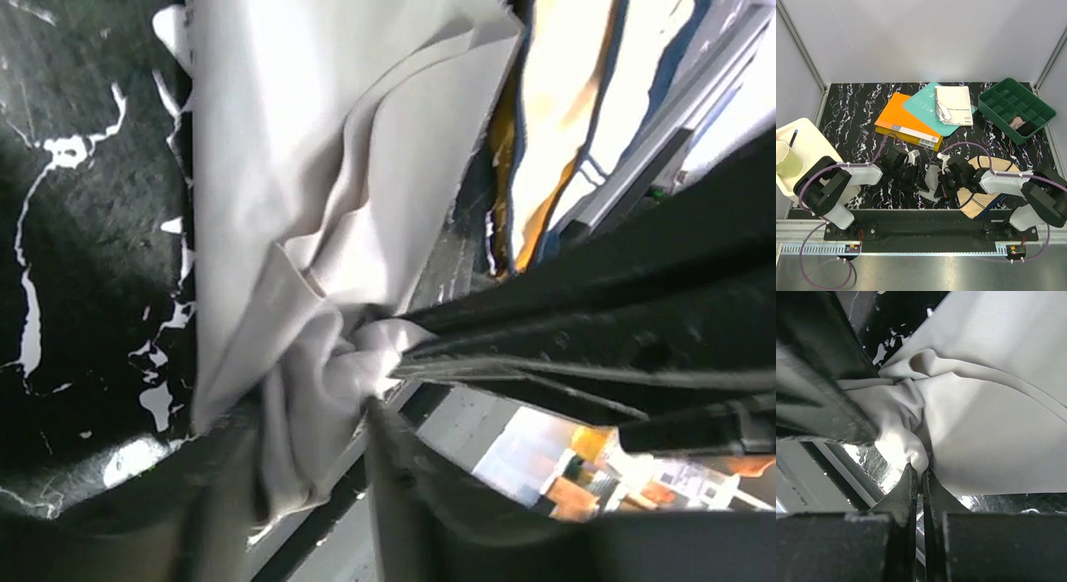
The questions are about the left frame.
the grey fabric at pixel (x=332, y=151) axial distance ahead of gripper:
3.6cm
